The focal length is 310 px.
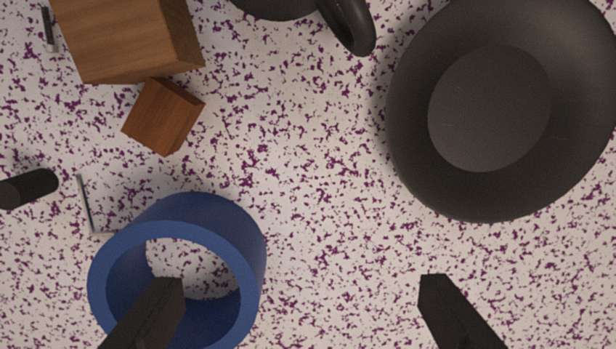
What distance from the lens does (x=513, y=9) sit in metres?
0.17

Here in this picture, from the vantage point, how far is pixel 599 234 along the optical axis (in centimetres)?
22.9

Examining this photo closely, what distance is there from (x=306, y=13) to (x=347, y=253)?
0.526 ft

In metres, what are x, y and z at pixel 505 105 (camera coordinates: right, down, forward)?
(0.126, -0.044, 0.197)

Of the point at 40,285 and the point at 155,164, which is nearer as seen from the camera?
the point at 155,164

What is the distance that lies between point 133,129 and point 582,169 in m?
0.27

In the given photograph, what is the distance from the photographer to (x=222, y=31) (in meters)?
0.18

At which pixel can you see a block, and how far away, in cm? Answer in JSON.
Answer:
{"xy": [162, 115], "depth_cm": 17.4}

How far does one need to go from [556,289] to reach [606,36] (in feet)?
0.59

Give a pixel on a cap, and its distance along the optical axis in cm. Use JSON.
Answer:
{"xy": [27, 187], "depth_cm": 18.2}

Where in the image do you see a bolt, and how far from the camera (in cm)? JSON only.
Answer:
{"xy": [48, 31], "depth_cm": 17.8}

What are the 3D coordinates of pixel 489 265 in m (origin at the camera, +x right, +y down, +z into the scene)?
(0.137, 0.068, 0.234)

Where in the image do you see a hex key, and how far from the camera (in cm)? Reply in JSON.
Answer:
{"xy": [88, 210], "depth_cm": 21.0}

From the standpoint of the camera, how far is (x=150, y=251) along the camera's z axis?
0.22 metres

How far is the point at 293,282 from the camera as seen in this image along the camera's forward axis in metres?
0.23

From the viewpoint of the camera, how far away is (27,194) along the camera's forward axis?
18.2cm

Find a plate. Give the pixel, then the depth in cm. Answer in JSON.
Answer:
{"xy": [502, 106], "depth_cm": 19.8}

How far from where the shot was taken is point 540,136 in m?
0.20

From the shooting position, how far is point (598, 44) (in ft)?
0.58

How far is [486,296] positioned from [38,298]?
337 millimetres

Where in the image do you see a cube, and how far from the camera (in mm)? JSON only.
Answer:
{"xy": [128, 38], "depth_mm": 142}

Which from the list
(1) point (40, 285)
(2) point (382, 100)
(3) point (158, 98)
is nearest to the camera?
(3) point (158, 98)

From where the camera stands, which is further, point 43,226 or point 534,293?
point 534,293
